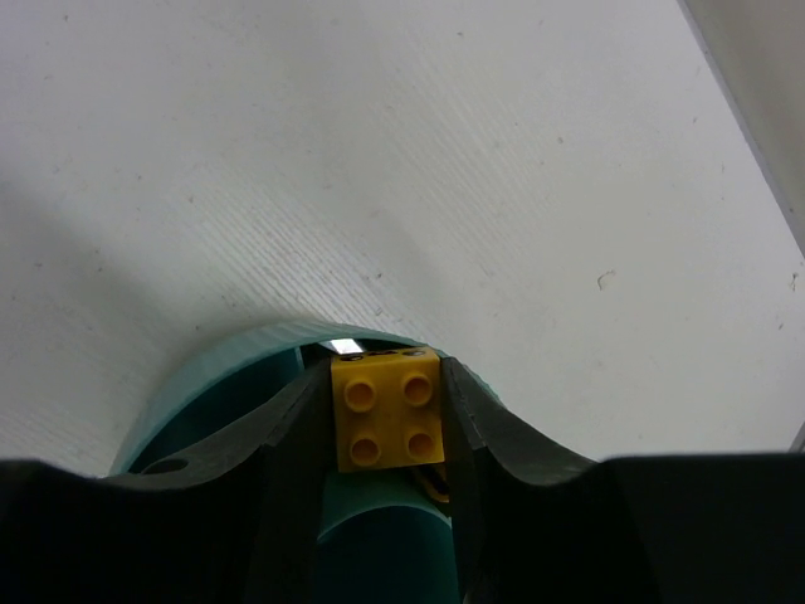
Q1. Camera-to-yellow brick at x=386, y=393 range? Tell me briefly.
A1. Close to 138 mm.

